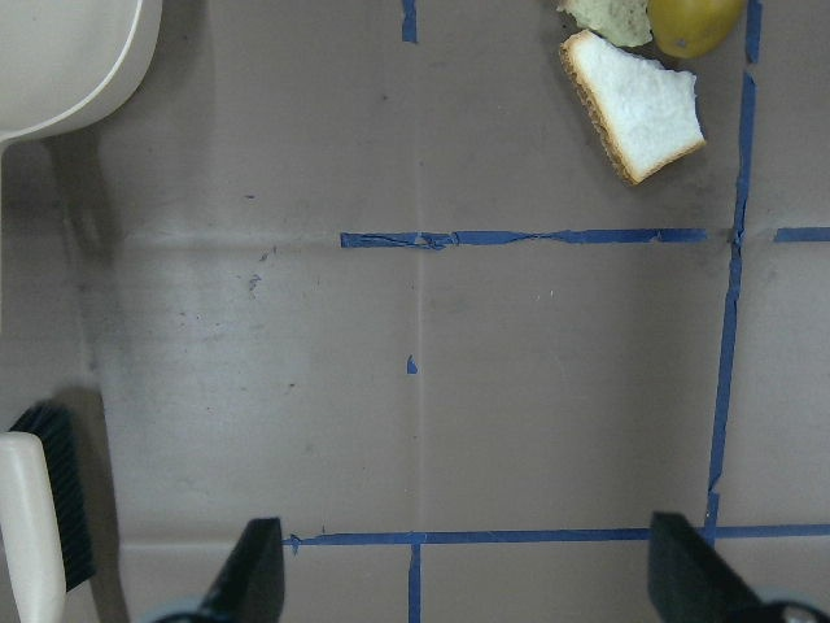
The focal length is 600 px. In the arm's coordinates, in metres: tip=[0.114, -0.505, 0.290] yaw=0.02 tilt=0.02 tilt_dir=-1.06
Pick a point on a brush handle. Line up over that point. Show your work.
Brush handle: at (27, 505)
Going straight down, the gripper lands at: (431, 338)
Error right in the picture ≈ -0.285 m
Error up in the picture ≈ -0.102 m
Picture right, in the arm's axes = (cos(yaw), sin(yaw)) = (cos(0.02), sin(0.02)) = (1.000, 0.020)
Picture up, in the arm's axes = (-sin(yaw), cos(yaw)) = (-0.020, 1.000)
Move = error right × picture right + error up × picture up = -0.285 × (1.000, 0.020) + (-0.102) × (-0.020, 1.000) = (-0.283, -0.108) m
New position = tip + move = (0.114, -0.505) + (-0.283, -0.108) = (-0.169, -0.613) m
Distance to move = √((-0.283)² + (-0.108)²) = 0.303 m
Already lined up (within 0.02 m)? 0.303 ≥ 0.02, so no
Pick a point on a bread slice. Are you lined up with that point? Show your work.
Bread slice: at (638, 103)
Going straight down, the gripper lands at: (431, 338)
Error right in the picture ≈ 0.143 m
Error up in the picture ≈ 0.163 m
Picture right, in the arm's axes = (cos(yaw), sin(yaw)) = (cos(0.02), sin(0.02)) = (1.000, 0.020)
Picture up, in the arm's axes = (-sin(yaw), cos(yaw)) = (-0.020, 1.000)
Move = error right × picture right + error up × picture up = 0.143 × (1.000, 0.020) + 0.163 × (-0.020, 1.000) = (0.140, 0.166) m
New position = tip + move = (0.114, -0.505) + (0.140, 0.166) = (0.254, -0.339) m
Distance to move = √(0.140² + 0.166²) = 0.217 m
Lined up (within 0.02 m)? 0.217 ≥ 0.02, so no
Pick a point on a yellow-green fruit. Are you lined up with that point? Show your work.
Yellow-green fruit: at (687, 26)
Going straight down, the gripper lands at: (431, 338)
Error right in the picture ≈ 0.159 m
Error up in the picture ≈ 0.201 m
Picture right, in the arm's axes = (cos(yaw), sin(yaw)) = (cos(0.02), sin(0.02)) = (1.000, 0.020)
Picture up, in the arm's axes = (-sin(yaw), cos(yaw)) = (-0.020, 1.000)
Move = error right × picture right + error up × picture up = 0.159 × (1.000, 0.020) + 0.201 × (-0.020, 1.000) = (0.155, 0.204) m
New position = tip + move = (0.114, -0.505) + (0.155, 0.204) = (0.269, -0.301) m
Distance to move = √(0.155² + 0.204²) = 0.256 m
Lined up (within 0.02 m)? 0.256 ≥ 0.02, so no
